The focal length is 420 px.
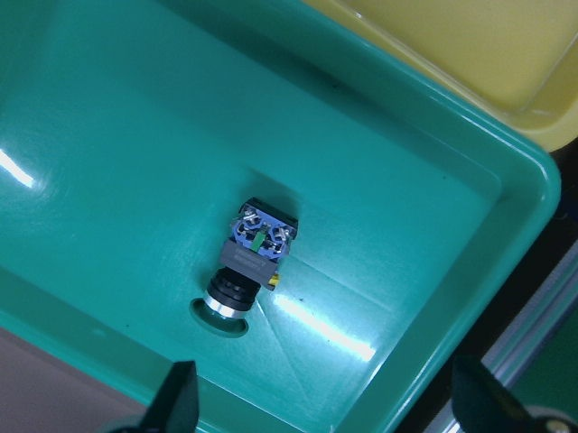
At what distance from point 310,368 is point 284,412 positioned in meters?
0.04

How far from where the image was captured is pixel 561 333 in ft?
0.66

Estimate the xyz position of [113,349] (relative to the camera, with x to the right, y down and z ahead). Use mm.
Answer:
(-114, 85, 269)

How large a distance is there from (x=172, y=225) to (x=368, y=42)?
0.16 meters

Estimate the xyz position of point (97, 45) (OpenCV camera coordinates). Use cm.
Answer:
(-11.3, -10.0, 24.5)

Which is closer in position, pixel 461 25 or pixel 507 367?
pixel 507 367

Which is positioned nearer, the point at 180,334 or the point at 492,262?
the point at 492,262

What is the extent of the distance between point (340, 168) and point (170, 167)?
0.340 ft

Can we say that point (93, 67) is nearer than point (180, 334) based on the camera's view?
Yes

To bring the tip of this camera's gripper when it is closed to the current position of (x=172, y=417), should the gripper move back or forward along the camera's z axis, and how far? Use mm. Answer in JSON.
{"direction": "back", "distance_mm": 45}

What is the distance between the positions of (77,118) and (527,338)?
0.28 m

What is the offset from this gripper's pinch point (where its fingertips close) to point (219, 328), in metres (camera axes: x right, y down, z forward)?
(-0.052, 0.006, 0.078)

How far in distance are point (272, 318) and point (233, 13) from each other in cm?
18.6

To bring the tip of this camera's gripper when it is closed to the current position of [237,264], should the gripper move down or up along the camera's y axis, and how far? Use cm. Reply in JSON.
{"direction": "up", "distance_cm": 3.0}

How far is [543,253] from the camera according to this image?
0.27m

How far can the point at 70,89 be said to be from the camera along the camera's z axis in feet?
0.82

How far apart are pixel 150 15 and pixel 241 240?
13.9cm

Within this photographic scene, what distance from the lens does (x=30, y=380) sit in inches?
11.24

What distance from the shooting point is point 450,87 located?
0.722ft

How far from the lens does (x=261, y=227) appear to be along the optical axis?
235 millimetres

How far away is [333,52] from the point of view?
0.735 ft

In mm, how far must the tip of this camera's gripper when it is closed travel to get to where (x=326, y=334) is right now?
115

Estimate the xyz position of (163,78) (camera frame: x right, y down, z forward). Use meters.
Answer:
(-0.075, -0.081, 0.247)

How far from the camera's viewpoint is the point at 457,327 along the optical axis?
0.798 ft

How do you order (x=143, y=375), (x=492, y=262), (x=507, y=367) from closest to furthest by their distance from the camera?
(x=507, y=367) < (x=492, y=262) < (x=143, y=375)

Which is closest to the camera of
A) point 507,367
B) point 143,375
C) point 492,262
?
point 507,367

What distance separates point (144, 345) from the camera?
0.915 feet
